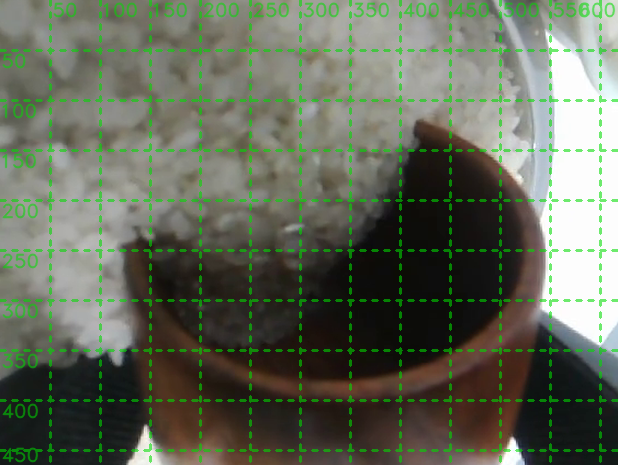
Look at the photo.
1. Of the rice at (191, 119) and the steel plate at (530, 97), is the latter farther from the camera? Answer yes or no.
yes
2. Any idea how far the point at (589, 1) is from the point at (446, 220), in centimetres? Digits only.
5
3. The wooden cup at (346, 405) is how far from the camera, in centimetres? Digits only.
7
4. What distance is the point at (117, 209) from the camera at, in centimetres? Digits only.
8
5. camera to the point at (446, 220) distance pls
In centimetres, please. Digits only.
11
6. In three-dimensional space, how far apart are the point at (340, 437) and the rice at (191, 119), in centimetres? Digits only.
5
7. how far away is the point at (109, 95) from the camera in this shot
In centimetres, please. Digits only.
7
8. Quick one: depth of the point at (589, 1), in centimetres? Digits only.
10
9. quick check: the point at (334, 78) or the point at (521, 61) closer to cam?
point at (334, 78)
